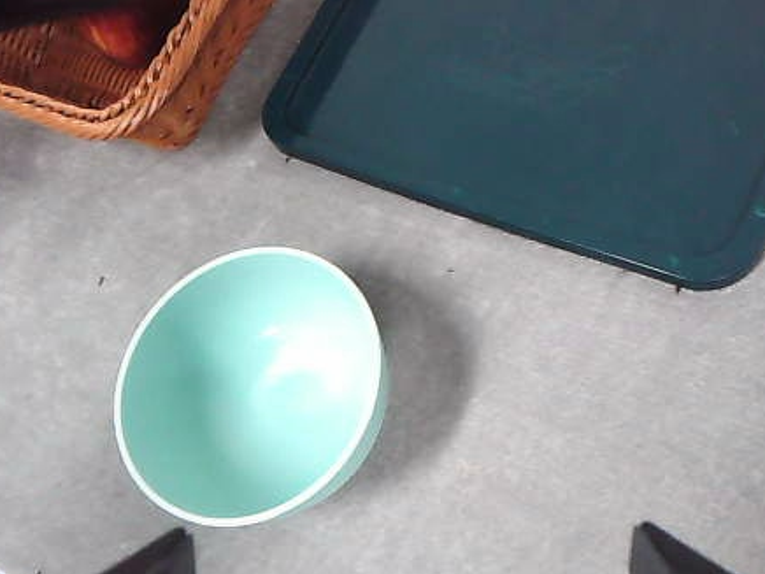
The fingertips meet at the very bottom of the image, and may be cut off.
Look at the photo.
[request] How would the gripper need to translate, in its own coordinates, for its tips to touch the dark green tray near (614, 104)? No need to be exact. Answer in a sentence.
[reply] That's 10 cm to the right, 5 cm up and 29 cm forward.
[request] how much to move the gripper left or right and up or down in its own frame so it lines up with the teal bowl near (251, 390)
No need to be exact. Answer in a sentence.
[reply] The in-plane displacement from the gripper axis to the teal bowl near (251, 390) amounts to 8 cm to the left and 8 cm down.
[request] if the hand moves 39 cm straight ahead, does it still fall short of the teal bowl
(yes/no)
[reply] No.
